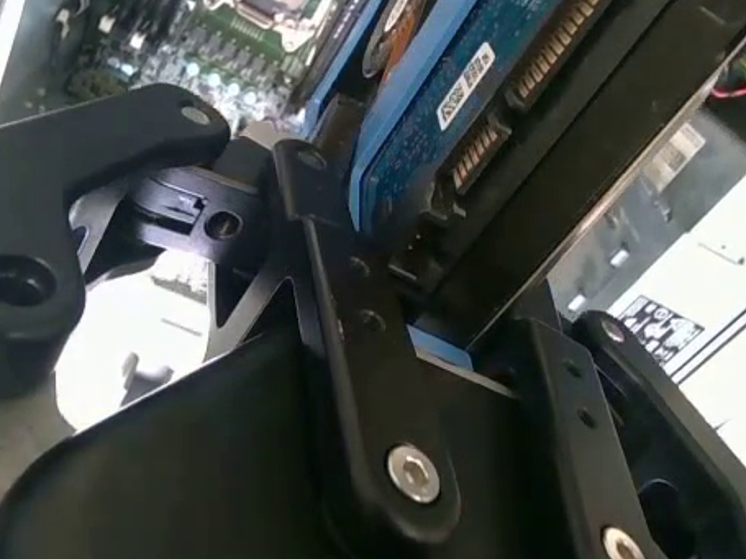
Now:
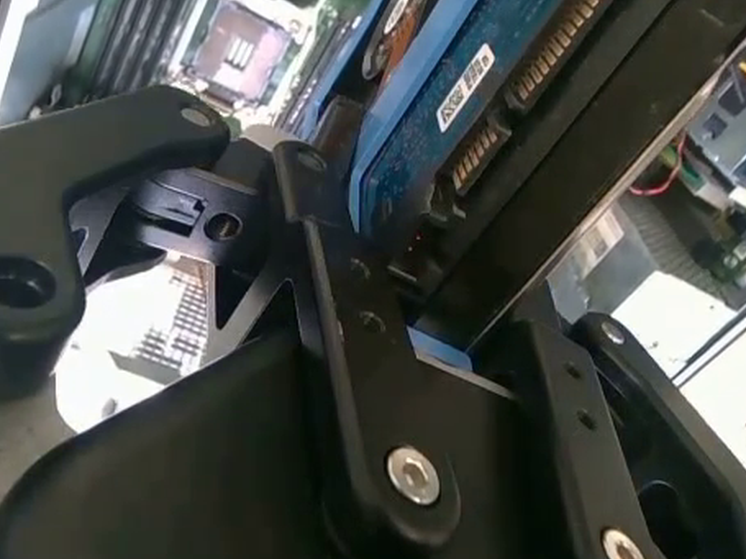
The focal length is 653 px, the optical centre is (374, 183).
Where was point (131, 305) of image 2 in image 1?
hidden
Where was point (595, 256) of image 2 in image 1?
[672, 170]
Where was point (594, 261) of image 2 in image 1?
[670, 175]
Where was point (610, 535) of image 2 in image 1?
on the gripper
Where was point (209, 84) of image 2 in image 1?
out of view
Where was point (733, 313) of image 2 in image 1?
out of view
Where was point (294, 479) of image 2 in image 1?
on the gripper
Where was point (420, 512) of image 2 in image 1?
on the gripper
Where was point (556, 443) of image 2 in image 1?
on the gripper
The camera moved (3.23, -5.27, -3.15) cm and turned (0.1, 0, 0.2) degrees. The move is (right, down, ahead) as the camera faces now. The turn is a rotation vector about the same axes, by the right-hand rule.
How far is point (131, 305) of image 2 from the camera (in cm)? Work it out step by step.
In image 1: hidden, so can't triangulate
Depth by eye: about 56.6 cm
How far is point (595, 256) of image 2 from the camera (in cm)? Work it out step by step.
In image 1: (672, 170)
Lens distortion: small
Without the rotation = (672, 170) rotated by (-0.1, 0, -0.2) degrees = (672, 170)
Parallax in y = 170 - 256 = -86 px
Pixels from centre = 170 - 183 = -13 px
Depth = (focal length * move down - pixels from centre * move ahead) / parallax = (653 * (-5.27) - (-13) * (-3.15)) / (-86) = (-3441.31 - 40.95) / (-86) = -3482.26 / (-86) = 40.5 cm
